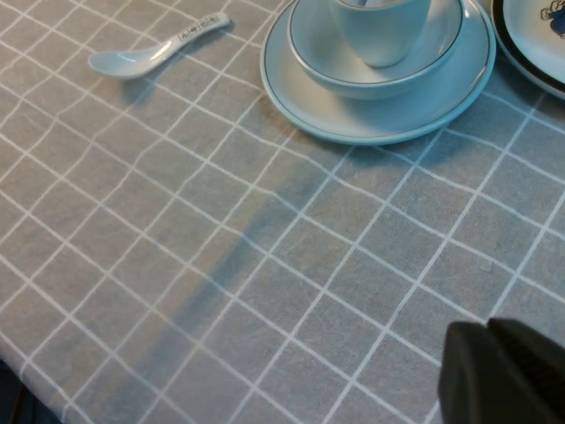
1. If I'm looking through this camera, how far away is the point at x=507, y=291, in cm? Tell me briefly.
The distance between the lens and the point at x=507, y=291 is 33.7 cm.
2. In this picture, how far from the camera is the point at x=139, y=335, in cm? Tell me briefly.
The point at x=139, y=335 is at a depth of 36.8 cm.
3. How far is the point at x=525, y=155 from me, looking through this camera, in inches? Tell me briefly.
The depth of the point at x=525, y=155 is 14.9 in.
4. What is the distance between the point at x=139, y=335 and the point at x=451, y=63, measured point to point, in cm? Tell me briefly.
The distance from the point at x=139, y=335 to the point at x=451, y=63 is 30.6 cm.
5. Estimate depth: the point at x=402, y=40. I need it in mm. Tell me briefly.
In camera coordinates, the point at x=402, y=40 has a depth of 379 mm.
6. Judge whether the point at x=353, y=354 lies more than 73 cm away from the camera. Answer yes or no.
No.
